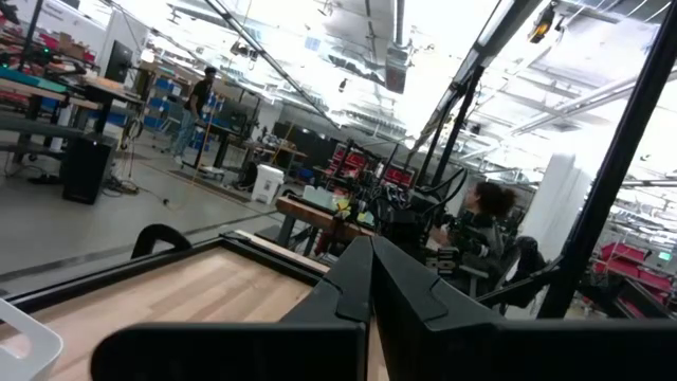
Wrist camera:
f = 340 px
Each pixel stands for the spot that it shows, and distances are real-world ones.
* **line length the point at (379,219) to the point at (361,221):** 1.06 m.
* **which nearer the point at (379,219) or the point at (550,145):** The point at (379,219).
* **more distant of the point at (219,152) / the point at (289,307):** The point at (219,152).
